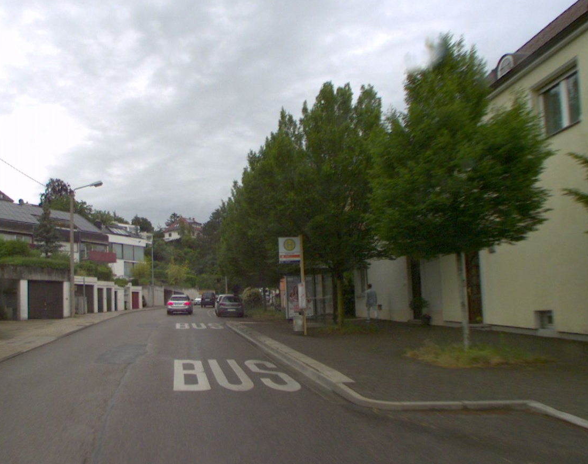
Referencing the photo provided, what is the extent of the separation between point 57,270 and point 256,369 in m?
23.4

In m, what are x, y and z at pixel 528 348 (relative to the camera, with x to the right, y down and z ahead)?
(4.30, 2.30, 11.30)

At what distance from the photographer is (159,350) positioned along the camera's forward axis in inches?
521

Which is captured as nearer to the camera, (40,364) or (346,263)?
(40,364)

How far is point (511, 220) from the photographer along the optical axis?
37.1 feet

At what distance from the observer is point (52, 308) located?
28.7m

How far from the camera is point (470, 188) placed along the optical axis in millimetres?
11139

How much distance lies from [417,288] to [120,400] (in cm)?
1656

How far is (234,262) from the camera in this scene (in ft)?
112

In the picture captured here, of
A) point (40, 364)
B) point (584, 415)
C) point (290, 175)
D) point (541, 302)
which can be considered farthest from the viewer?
point (290, 175)

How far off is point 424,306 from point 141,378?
14.0 meters

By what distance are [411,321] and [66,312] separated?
65.5ft

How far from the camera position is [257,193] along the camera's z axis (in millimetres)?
18925

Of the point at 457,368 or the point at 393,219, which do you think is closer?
the point at 457,368

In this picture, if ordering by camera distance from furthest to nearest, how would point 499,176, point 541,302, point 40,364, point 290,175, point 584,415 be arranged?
point 290,175, point 541,302, point 499,176, point 40,364, point 584,415

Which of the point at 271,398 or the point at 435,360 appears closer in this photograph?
the point at 271,398

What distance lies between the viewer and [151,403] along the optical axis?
6719mm

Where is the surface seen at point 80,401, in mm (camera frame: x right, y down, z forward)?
(-3045, 2369, 6698)

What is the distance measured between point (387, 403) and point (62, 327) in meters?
17.1

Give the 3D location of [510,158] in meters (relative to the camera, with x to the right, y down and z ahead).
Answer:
(3.84, -1.30, 11.41)

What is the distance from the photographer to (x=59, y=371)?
30.6 ft

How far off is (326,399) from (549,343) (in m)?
7.44

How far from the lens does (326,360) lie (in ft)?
35.5
